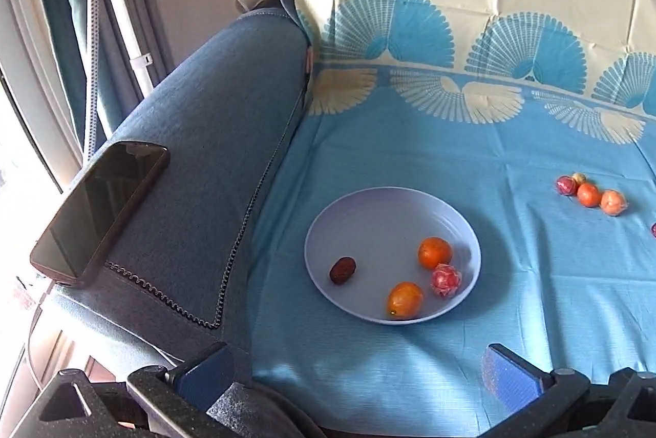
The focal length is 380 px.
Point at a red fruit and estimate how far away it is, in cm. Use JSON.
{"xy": [447, 278], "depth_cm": 38.6}
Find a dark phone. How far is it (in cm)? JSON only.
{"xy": [91, 216], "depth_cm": 26.1}
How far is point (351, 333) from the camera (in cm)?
37.4
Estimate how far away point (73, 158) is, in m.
0.868
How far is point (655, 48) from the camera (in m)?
0.556
